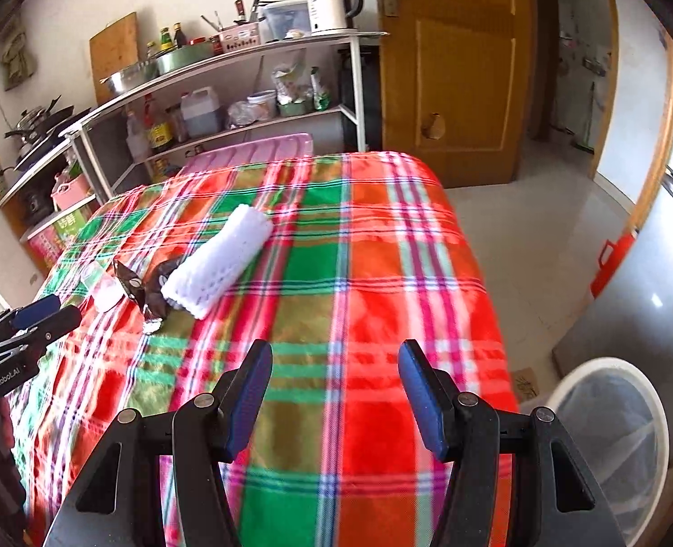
Quick one: depth of pixel (x=391, y=125)?
[1] 161.8 cm [2] 98.9 cm [3] 60.4 cm
[2]
As seen in the photo, which lies farther from the camera: pixel (x=572, y=258) or pixel (x=424, y=295)?
[1] pixel (x=424, y=295) [2] pixel (x=572, y=258)
[2]
how far apart pixel (x=351, y=142) and pixel (x=391, y=125)
[1] 15.5 cm [2] 35.2 cm [3] 23.3 cm [4] 53.1 cm
[3]
Which one is deeper in the image, pixel (x=351, y=142) or pixel (x=287, y=74)?
[1] pixel (x=287, y=74) [2] pixel (x=351, y=142)
[2]
i need the depth for pixel (x=450, y=188)
[1] 125.7 cm [2] 65.1 cm
[1]
the depth at pixel (x=324, y=135)?
[1] 56.2 cm [2] 119.8 cm
[2]
